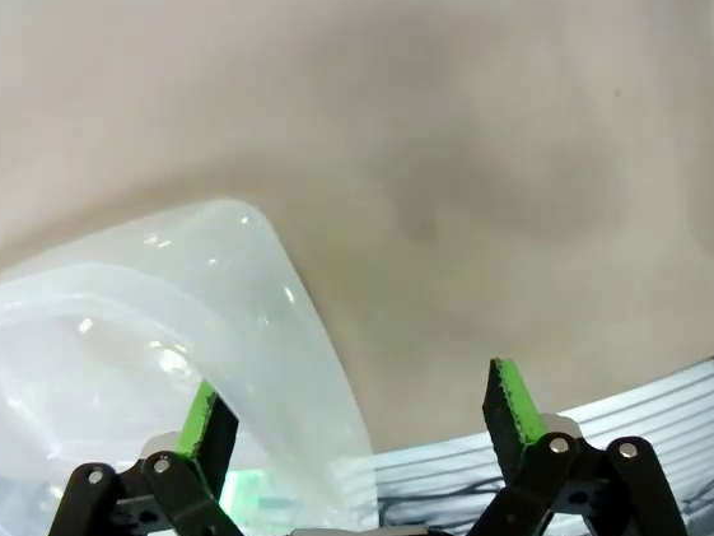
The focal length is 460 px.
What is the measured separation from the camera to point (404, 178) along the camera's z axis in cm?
16.7

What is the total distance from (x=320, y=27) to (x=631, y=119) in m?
0.118

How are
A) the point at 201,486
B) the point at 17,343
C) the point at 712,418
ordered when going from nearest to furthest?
1. the point at 201,486
2. the point at 17,343
3. the point at 712,418

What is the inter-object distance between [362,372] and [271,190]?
98mm

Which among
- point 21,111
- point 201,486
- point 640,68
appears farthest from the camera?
point 21,111

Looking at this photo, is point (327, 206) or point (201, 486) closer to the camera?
point (201, 486)

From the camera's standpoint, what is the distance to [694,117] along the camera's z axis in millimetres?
140

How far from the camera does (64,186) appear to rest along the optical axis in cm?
17.8

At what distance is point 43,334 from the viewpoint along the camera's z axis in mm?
226

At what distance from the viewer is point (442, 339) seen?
0.204 metres

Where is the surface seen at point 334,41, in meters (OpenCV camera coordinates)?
(-0.007, -0.076, 0.143)

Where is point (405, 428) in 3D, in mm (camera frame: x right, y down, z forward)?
(26, 86, 237)

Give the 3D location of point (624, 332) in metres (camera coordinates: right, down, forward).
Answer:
(0.128, 0.031, 0.194)

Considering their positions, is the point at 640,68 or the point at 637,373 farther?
the point at 637,373

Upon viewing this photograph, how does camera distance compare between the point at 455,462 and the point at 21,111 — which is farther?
the point at 455,462

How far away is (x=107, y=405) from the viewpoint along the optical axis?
25.2 cm

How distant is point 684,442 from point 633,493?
53.5 centimetres

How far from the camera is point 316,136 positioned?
161mm

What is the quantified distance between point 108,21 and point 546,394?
0.854 feet

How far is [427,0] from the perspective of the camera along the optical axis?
0.133 meters

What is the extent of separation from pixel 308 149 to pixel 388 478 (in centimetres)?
43.2

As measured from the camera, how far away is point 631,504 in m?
0.073

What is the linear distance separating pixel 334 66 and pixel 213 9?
1.90 inches
